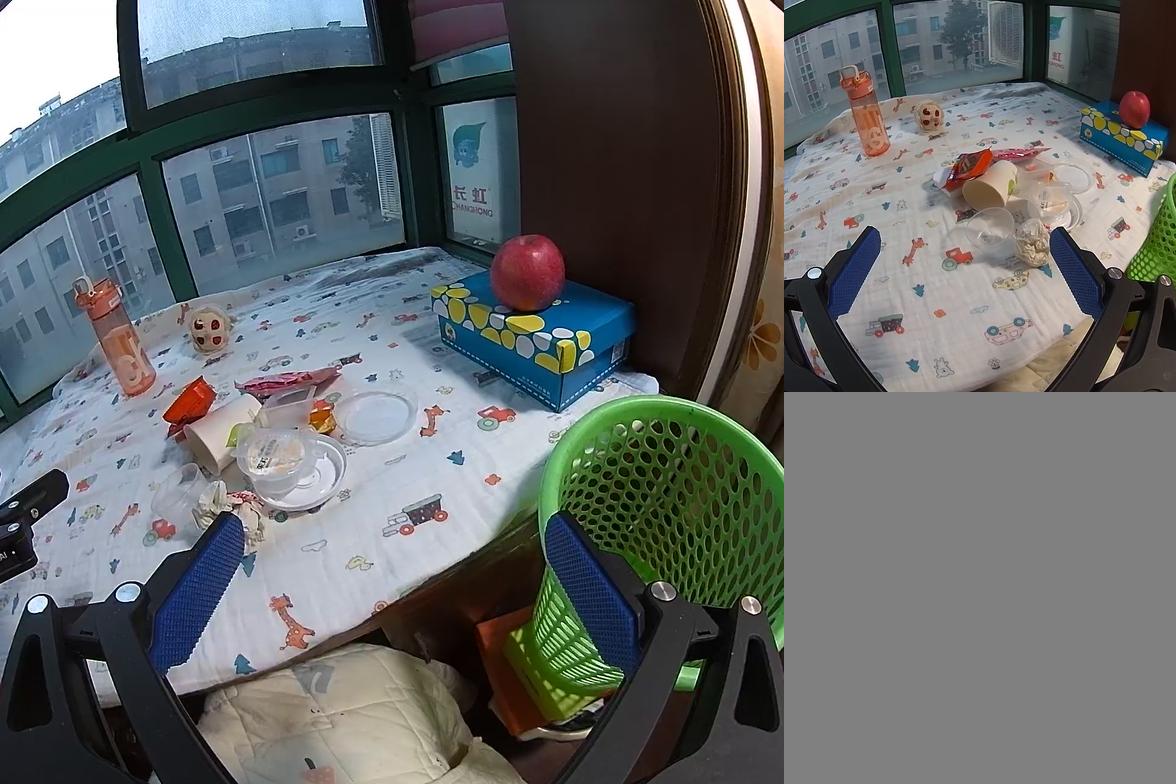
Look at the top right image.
hey which is further back, the pink wrapper seen at 1018,153 or the tipped paper cup seen at 991,187
The more distant is the pink wrapper.
Give me the width of the small round toy seen at 927,116, please.
Approximately 0.082 m.
which of the orange snack wrapper seen at 971,167 and the small round toy seen at 927,116 does the camera see from farther away
The small round toy is deeper.
